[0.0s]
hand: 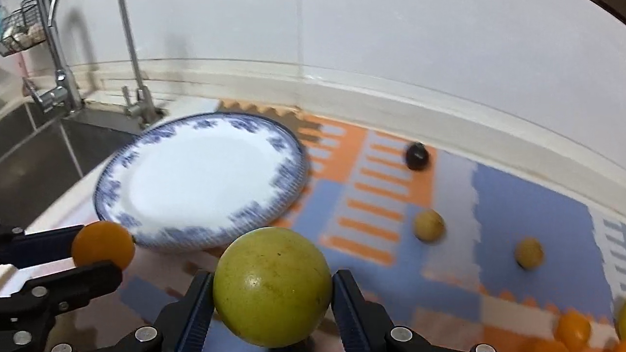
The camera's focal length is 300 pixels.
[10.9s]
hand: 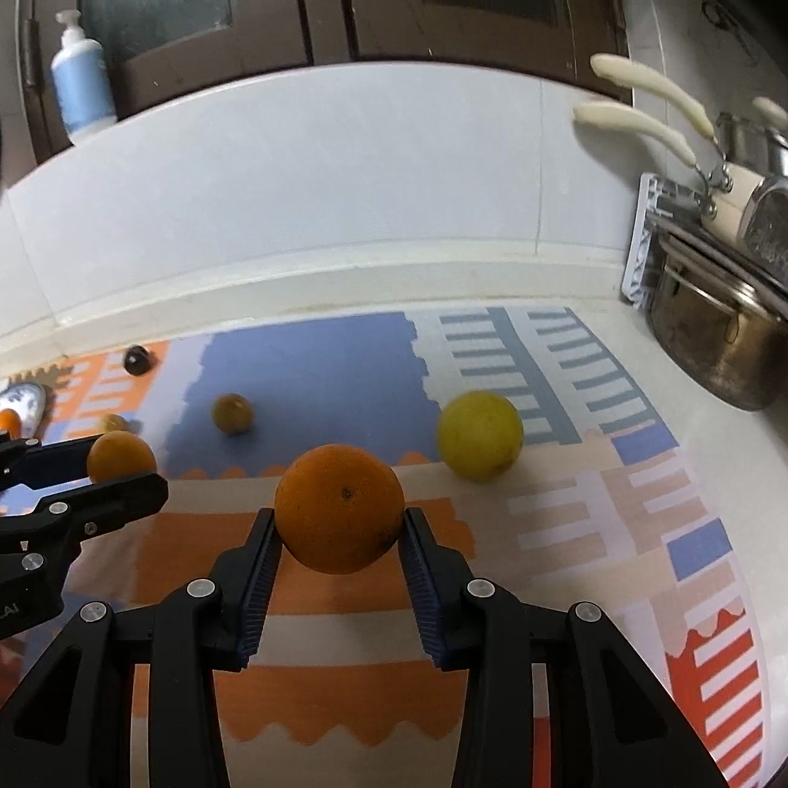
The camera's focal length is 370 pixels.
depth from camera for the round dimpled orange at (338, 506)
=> roughly 9.8 cm
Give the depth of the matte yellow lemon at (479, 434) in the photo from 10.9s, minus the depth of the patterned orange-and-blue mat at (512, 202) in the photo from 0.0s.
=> -6.4 cm
